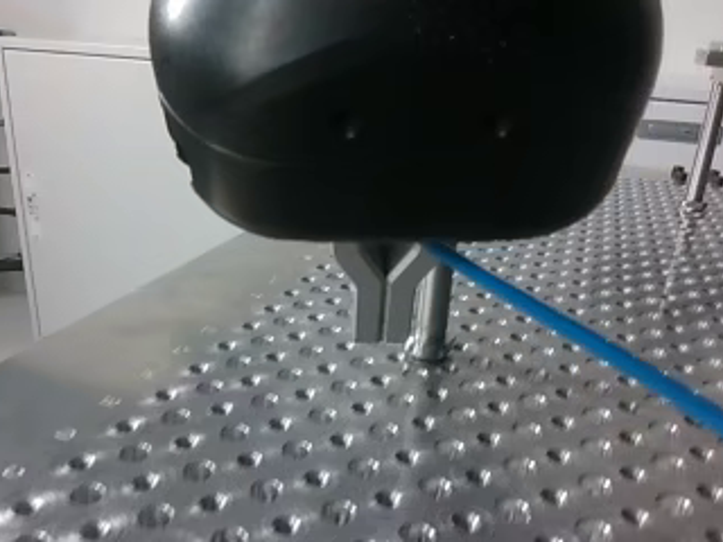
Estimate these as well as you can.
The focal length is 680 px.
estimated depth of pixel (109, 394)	21.5 centimetres
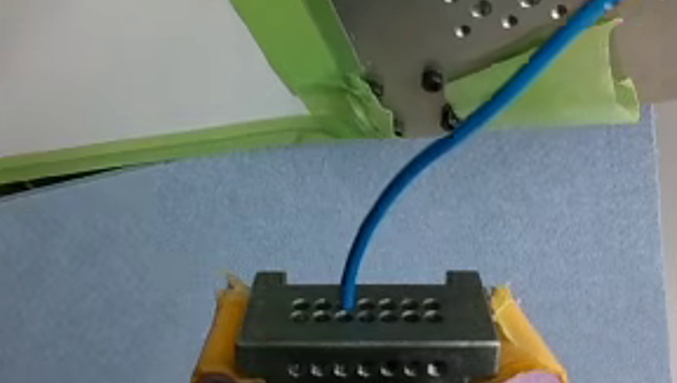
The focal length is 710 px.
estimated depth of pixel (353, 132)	38.6 centimetres
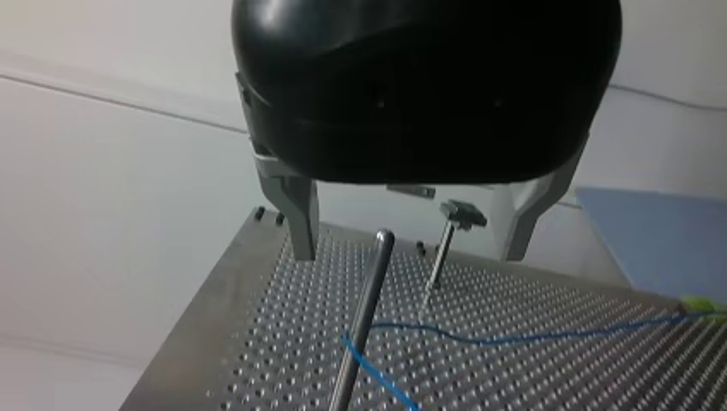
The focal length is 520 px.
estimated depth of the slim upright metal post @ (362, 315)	29.5 centimetres
